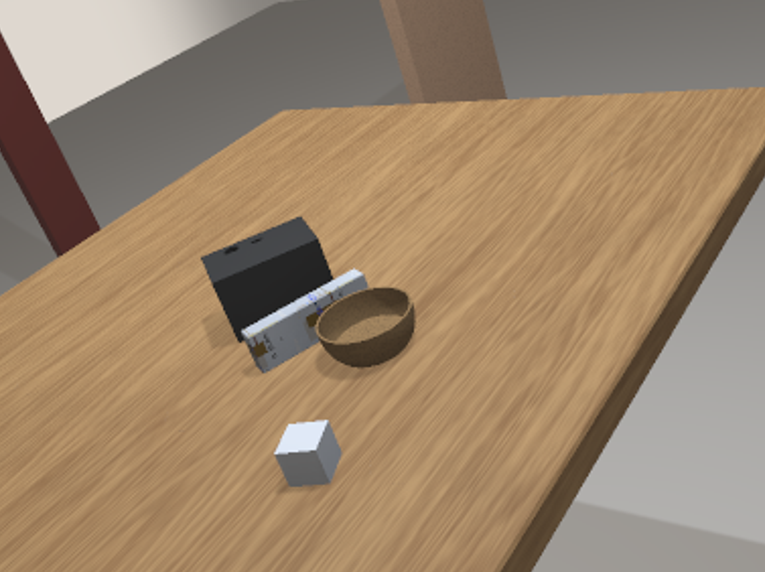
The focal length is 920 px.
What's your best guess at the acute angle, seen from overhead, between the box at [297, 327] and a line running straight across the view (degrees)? 31 deg
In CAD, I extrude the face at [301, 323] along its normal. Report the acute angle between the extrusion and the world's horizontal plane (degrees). 1 deg
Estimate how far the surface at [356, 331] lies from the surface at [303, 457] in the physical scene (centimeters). 16.1 cm
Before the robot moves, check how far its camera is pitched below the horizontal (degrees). 28 deg
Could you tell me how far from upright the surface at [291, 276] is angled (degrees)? 0 deg
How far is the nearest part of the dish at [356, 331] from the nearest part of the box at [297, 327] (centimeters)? 0.9 cm
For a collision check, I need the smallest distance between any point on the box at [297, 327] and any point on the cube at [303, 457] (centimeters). 11.9 cm
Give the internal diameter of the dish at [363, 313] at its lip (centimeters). 7.1 cm
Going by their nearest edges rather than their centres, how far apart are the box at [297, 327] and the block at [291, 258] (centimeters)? 3.0 cm
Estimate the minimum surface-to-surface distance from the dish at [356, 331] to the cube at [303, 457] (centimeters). 8.2 cm
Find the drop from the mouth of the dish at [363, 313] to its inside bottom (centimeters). 2.2 cm
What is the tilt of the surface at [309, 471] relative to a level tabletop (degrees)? 90 deg
